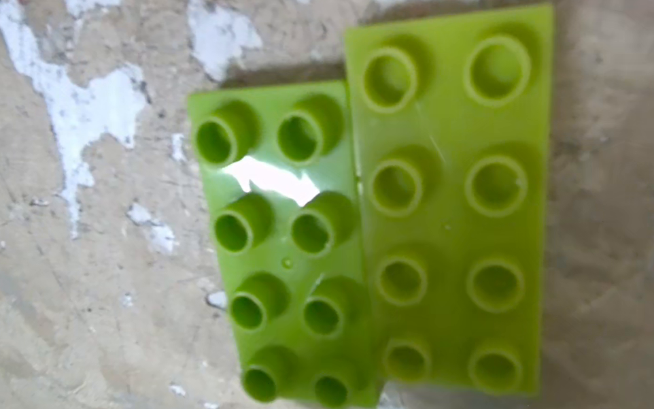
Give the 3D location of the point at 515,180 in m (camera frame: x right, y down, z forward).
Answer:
(0.030, -0.004, 0.070)

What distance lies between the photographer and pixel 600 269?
8.1 centimetres

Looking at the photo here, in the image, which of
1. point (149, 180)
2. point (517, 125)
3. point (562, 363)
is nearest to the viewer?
point (517, 125)

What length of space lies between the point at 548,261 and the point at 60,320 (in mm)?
130

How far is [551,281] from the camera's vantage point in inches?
3.33

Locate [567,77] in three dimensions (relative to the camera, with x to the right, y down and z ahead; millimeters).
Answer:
(40, -19, 74)

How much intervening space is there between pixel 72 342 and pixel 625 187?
14.5 centimetres

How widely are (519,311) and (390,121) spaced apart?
1.48 inches

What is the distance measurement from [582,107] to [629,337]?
0.139 ft

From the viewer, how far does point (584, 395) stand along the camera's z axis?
0.089 m

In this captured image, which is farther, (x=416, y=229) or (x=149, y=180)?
(x=149, y=180)

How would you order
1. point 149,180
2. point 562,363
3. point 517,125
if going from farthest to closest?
point 149,180
point 562,363
point 517,125

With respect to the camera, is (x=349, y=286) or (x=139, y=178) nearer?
(x=349, y=286)

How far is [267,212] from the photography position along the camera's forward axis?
0.089m

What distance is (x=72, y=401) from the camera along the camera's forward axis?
14.7cm

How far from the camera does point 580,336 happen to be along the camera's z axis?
86 millimetres

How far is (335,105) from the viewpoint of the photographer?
3.13 inches

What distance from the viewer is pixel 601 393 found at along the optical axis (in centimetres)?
8.8

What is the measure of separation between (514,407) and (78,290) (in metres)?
0.115

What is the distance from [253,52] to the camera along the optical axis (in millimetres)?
92

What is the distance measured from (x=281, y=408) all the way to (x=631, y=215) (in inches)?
3.58

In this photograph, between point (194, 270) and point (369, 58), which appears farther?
point (194, 270)

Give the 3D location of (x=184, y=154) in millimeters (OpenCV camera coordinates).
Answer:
(-31, -10, 104)
